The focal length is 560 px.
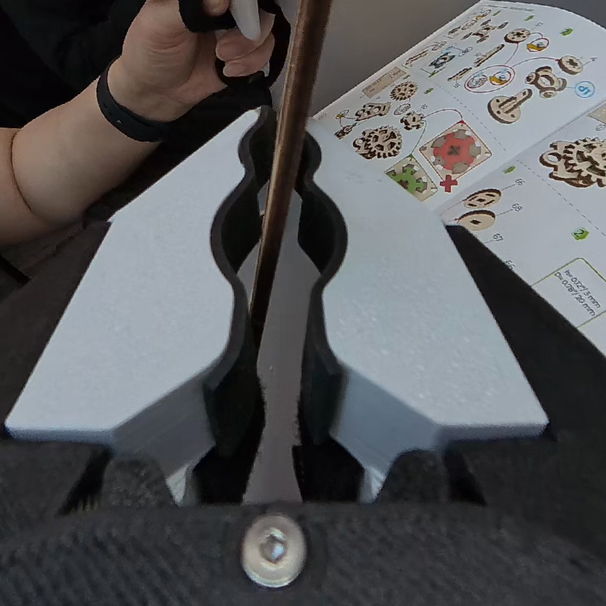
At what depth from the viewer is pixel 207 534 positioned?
0.058 metres

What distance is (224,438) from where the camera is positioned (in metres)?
0.084

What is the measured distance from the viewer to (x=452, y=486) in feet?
0.224

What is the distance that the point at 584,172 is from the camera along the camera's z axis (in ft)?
0.719

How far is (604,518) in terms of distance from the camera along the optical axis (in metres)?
0.065

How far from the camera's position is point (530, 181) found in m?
0.231

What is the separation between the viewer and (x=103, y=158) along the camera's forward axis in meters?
0.409
